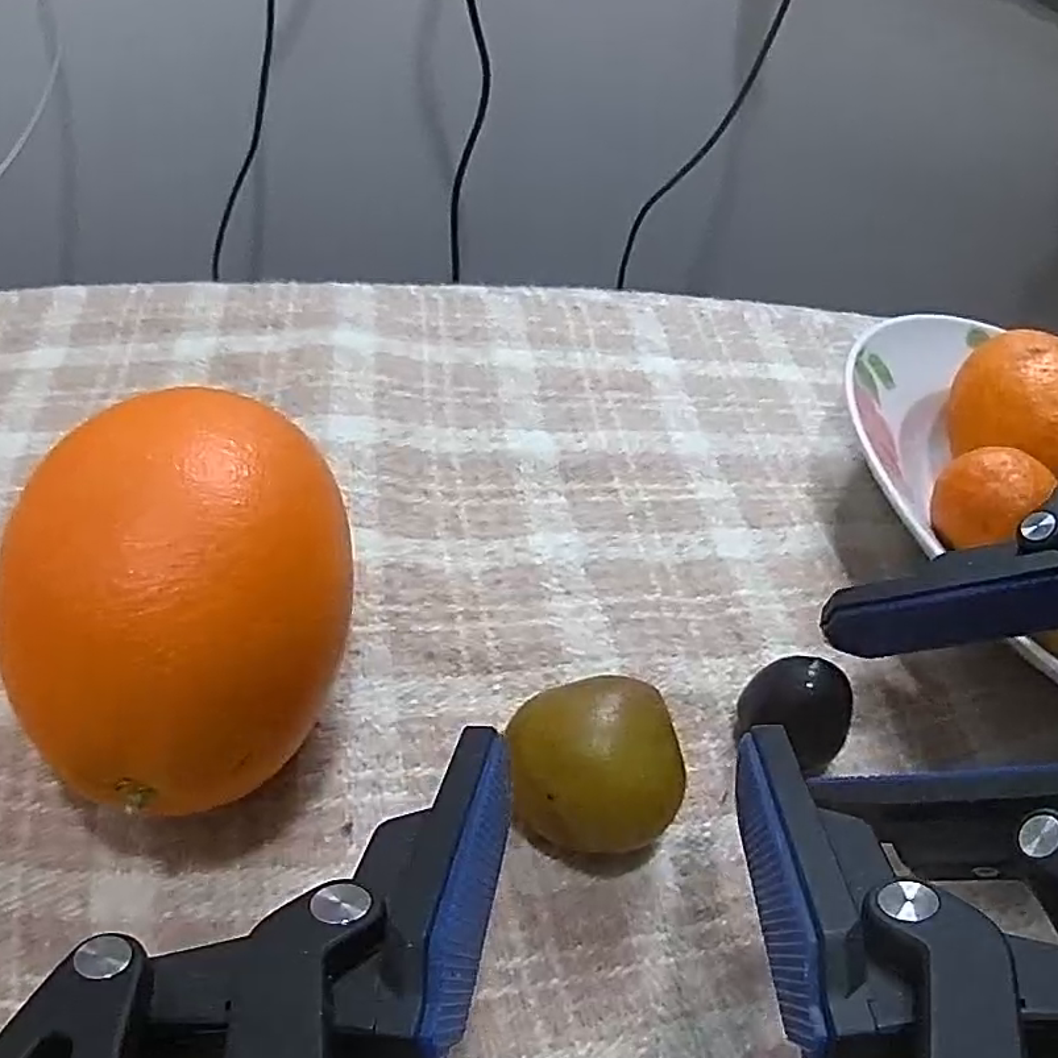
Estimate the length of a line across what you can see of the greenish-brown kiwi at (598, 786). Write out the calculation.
Physical size ≈ 3.3 cm
Edges: (587, 677), (607, 861)
Size in pixels = sqrt((607 - 587)^2 + (861 - 677)^2) = 185 px
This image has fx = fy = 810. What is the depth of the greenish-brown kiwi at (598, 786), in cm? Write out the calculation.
Depth = focal length * physical size / size in pixels = 810 * 3.3 / 185 = 14.4 cm
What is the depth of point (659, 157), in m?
0.438
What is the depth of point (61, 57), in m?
0.278
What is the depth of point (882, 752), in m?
0.182
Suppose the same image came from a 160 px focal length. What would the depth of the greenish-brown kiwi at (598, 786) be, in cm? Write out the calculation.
Depth = focal length * physical size / size in pixels = 160 * 3.3 / 185 = 2.9 cm
